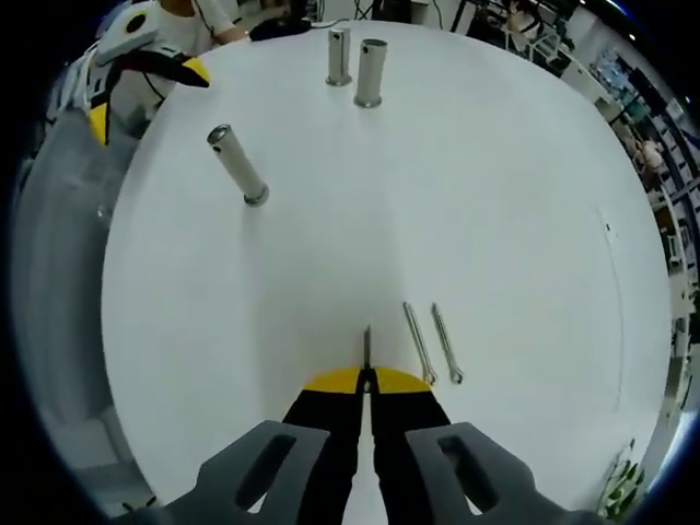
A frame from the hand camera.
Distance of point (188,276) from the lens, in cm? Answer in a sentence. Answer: The range from the camera to point (188,276) is 12.8 cm.
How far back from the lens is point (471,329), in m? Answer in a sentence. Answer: Seen from the camera, point (471,329) lies at a depth of 0.131 m.
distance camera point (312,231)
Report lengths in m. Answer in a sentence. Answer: In this image, the depth of point (312,231) is roughly 0.140 m.
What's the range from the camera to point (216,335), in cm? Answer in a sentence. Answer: The z-distance from the camera to point (216,335) is 12.1 cm.
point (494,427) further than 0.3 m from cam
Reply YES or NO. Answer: NO
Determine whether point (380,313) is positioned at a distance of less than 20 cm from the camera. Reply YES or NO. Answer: YES
